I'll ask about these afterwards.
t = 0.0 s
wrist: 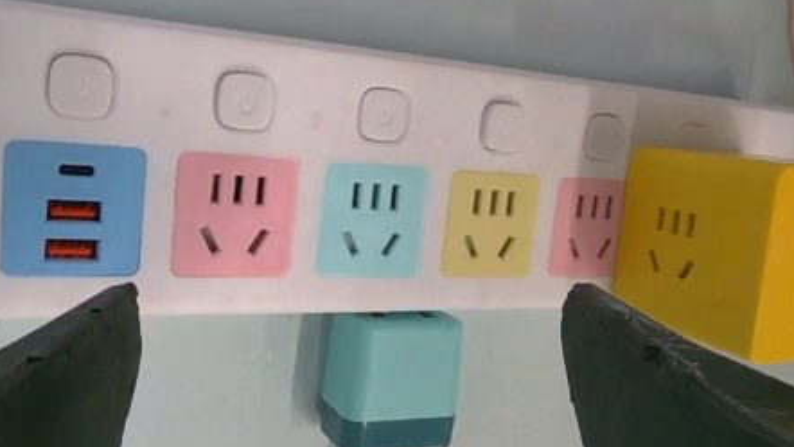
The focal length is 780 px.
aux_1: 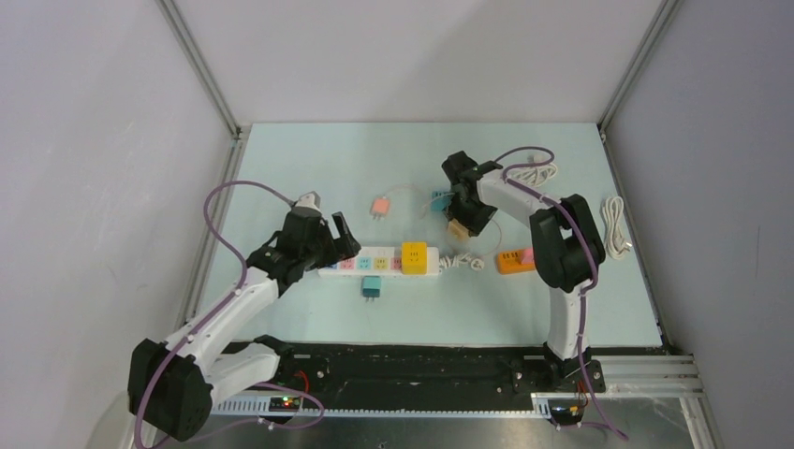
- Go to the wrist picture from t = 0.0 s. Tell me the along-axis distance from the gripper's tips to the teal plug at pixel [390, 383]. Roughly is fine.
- 3 cm
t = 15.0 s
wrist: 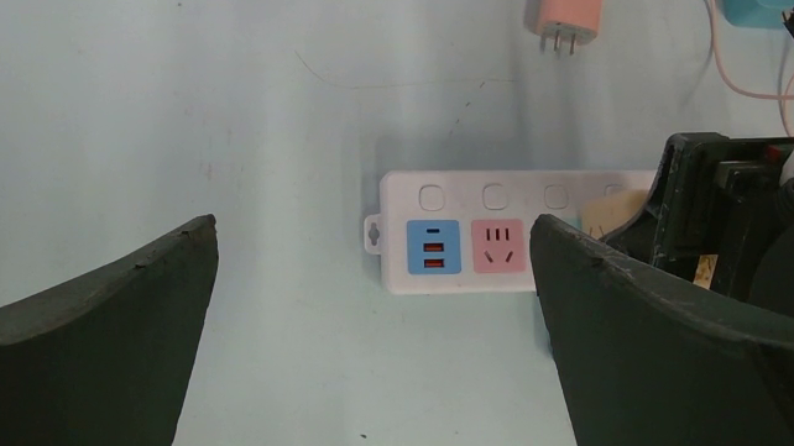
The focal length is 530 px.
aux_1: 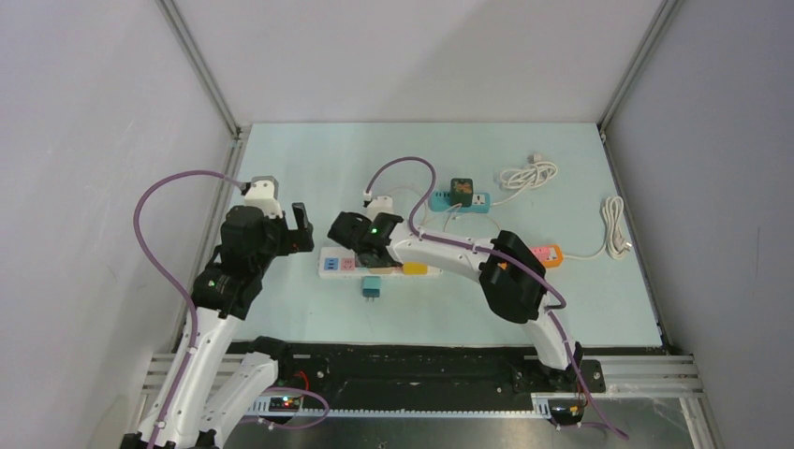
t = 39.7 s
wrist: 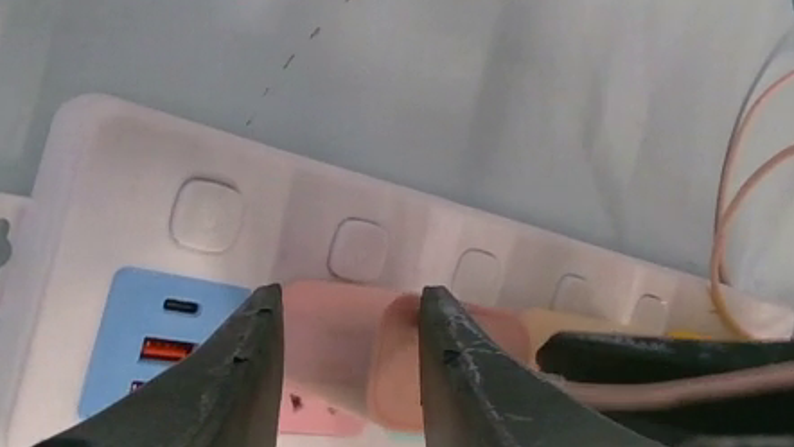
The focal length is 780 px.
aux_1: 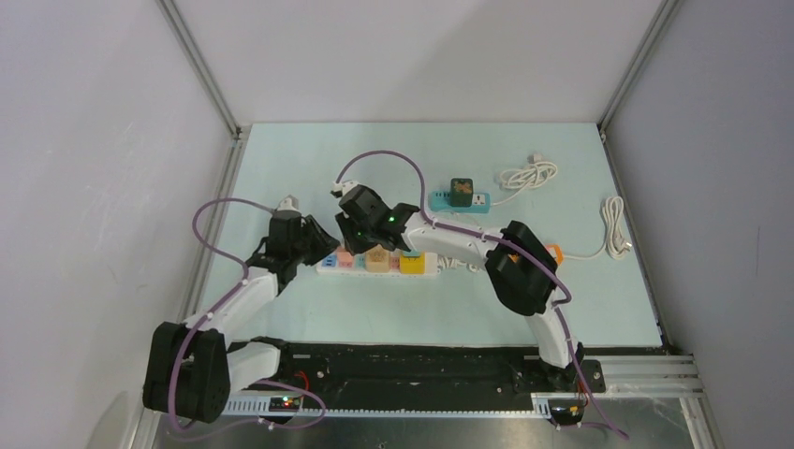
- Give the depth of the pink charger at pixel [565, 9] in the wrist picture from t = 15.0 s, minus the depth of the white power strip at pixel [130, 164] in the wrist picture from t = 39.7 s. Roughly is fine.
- 23 cm
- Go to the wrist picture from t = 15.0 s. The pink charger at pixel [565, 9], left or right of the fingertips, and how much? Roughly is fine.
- 14 cm right
